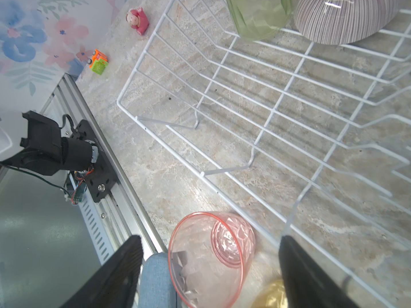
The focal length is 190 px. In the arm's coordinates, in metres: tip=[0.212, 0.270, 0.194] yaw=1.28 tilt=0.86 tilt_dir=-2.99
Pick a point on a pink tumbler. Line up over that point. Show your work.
Pink tumbler: at (211, 256)
Spot straight below the gripper: (269, 214)
Gap right in the image ≈ -0.085 m
Gap up in the image ≈ -0.055 m
Image right, in the arm's axes = (cos(yaw), sin(yaw)) = (cos(1.28), sin(1.28)) = (0.287, 0.958)
Image up, in the arm's axes = (-sin(yaw), cos(yaw)) = (-0.958, 0.287)
Move = gap right × image right + gap up × image up = -0.085 × (0.287, 0.958) + (-0.055) × (-0.958, 0.287) = (0.028, -0.097) m
Target = tip + move = (0.212, 0.270) + (0.028, -0.097) = (0.240, 0.173) m
Distance to move = √(0.028² + (-0.097)²) = 0.101 m
Lined up already (within 0.02 m)? 0.101 ≥ 0.02, so no
